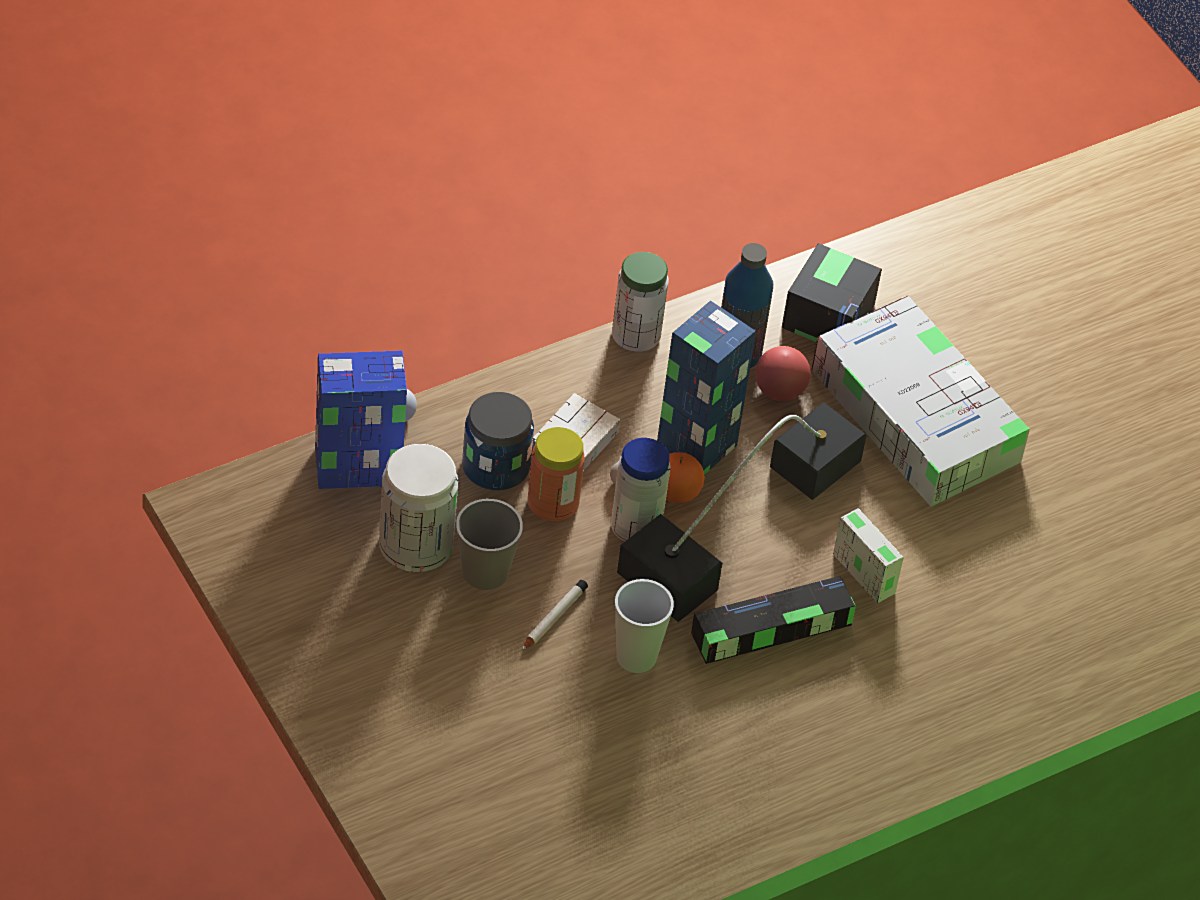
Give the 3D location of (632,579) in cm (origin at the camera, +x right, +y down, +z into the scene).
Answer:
(3.8, 15.0, 432.5)

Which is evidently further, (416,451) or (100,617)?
(100,617)

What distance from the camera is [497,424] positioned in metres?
4.348

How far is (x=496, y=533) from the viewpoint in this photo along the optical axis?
170.00 inches

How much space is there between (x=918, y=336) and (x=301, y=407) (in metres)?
1.128

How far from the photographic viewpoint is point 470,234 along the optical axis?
554.6 cm

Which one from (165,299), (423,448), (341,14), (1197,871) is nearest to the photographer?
(1197,871)

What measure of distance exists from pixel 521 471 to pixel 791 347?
1.232ft

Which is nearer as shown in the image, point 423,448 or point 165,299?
point 423,448

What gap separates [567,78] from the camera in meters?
5.770

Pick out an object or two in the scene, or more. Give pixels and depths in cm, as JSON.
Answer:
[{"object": "jar", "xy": [640, 486], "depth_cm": 428.3}, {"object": "ball", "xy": [782, 373], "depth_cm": 448.1}]

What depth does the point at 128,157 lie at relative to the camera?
5591 millimetres

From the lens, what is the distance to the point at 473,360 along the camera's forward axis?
17.682 ft

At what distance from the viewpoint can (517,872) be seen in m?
4.071

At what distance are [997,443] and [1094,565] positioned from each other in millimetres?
184

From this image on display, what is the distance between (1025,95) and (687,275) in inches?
26.74

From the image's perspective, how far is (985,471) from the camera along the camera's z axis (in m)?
4.460

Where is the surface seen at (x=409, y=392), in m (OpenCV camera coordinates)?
(-0.227, -0.069, 4.444)
